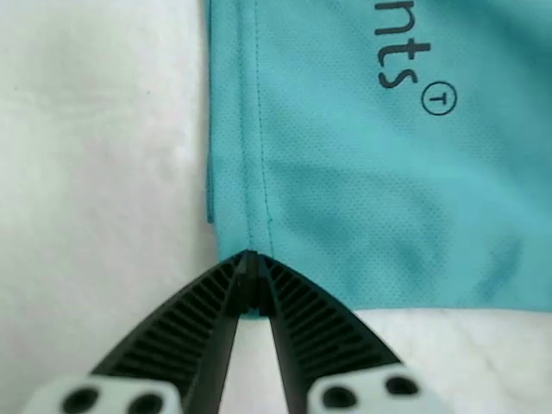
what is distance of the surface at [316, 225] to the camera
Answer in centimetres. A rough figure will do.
About 14 centimetres

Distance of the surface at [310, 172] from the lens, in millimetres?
About 136 millimetres

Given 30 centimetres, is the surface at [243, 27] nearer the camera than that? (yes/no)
Yes

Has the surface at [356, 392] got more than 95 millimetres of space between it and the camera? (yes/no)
No

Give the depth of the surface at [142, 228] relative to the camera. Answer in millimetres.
About 144 millimetres

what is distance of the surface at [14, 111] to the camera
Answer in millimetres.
About 151 millimetres

